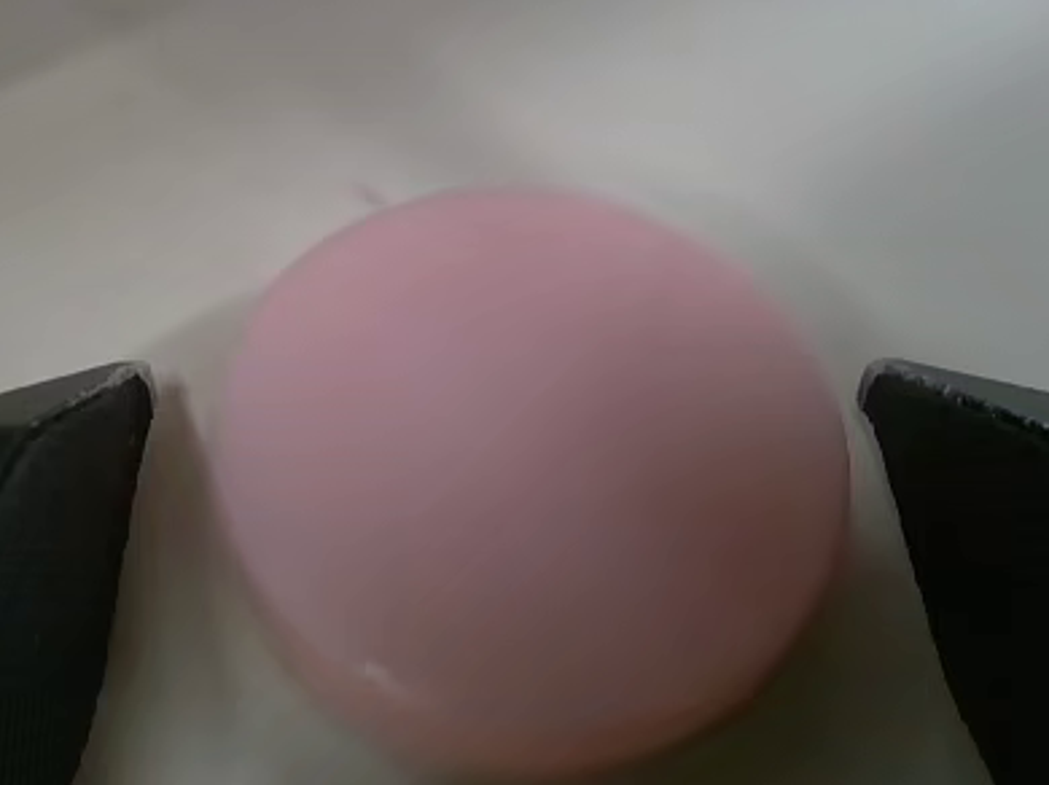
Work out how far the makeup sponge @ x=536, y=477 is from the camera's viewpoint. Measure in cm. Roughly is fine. 8
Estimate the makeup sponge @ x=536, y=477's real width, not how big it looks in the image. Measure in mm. 48
